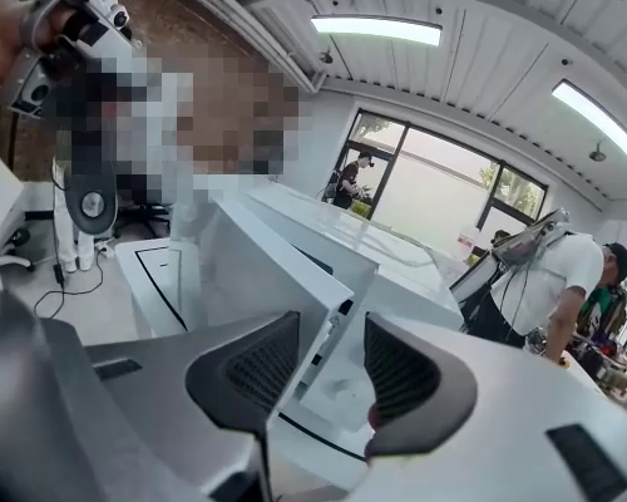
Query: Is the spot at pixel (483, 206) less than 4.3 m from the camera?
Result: yes
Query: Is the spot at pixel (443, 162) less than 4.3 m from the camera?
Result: yes
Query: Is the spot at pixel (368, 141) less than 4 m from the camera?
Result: yes
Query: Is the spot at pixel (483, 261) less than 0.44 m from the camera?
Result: no
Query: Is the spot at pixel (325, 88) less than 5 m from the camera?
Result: yes
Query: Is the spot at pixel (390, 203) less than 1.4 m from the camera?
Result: no
